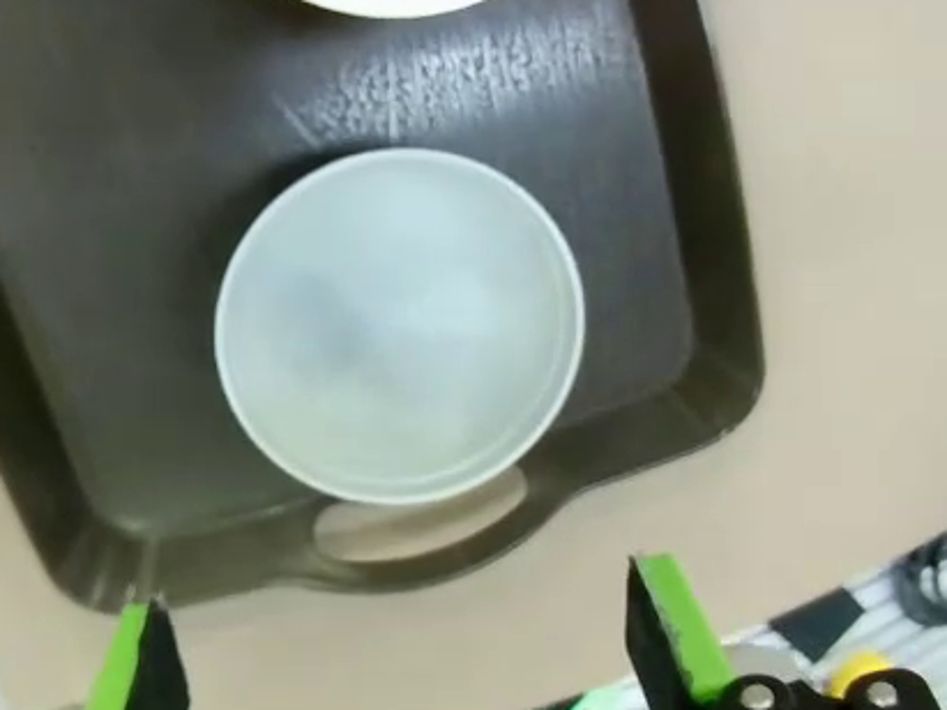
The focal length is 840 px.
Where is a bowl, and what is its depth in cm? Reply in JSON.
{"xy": [397, 323], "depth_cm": 28.4}
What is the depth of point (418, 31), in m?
0.279
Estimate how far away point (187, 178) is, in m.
0.284
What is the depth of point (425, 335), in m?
0.283
